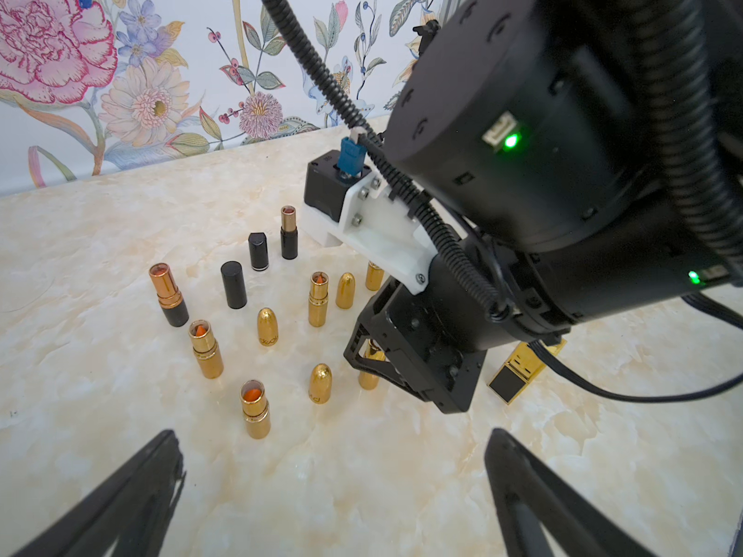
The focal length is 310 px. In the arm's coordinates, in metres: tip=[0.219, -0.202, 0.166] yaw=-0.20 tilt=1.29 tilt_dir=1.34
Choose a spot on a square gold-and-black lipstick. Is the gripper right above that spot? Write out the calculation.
Square gold-and-black lipstick: at (512, 378)
Going straight down, the gripper lands at: (313, 544)
Gap right in the image: about 0.164 m
Gap up in the image: about 0.100 m
Image right, in the arm's axes = (cos(yaw), sin(yaw)) = (cos(-0.20), sin(-0.20)) = (0.980, -0.199)
Image up, in the arm's axes = (-sin(yaw), cos(yaw)) = (0.199, 0.980)
Move = gap right * image right + gap up * image up = 0.164 * (0.980, -0.199) + 0.100 * (0.199, 0.980) = (0.181, 0.065) m
New position = tip + move = (0.219, -0.202) + (0.181, 0.065) = (0.400, -0.137) m
Distance to move = sqrt(0.181^2 + 0.065^2) = 0.192 m
Lined up (within 0.02 m)? 0.192 >= 0.02, so no
